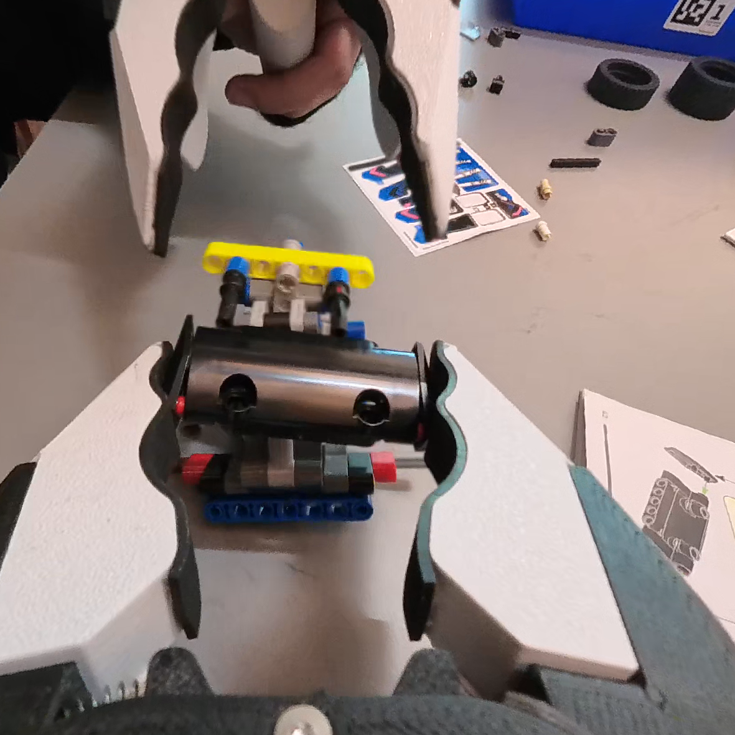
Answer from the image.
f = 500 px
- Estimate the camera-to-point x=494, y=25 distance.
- 0.434 meters.
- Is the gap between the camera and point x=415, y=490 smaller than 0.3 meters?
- Yes.
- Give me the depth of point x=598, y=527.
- 0.082 meters.
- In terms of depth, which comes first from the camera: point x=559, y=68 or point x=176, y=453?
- Point x=176, y=453.
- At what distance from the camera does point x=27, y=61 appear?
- 0.271 meters.
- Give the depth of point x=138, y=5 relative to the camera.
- 0.143 meters.
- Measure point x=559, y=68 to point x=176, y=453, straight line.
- 0.428 meters.
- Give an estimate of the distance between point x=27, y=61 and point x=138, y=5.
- 0.195 meters.
